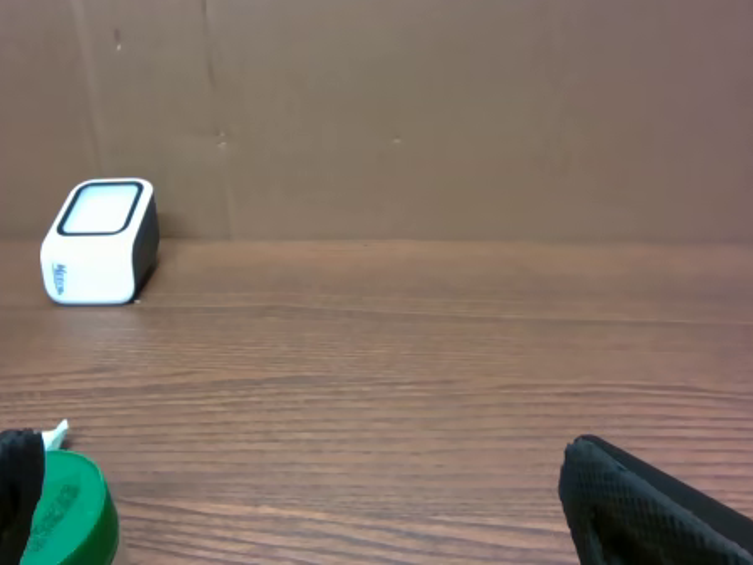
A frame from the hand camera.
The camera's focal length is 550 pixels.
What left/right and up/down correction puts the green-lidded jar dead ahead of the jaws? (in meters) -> Left: 0.087 metres; down: 0.103 metres.
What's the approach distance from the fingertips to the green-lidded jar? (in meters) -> Approx. 0.075 metres.
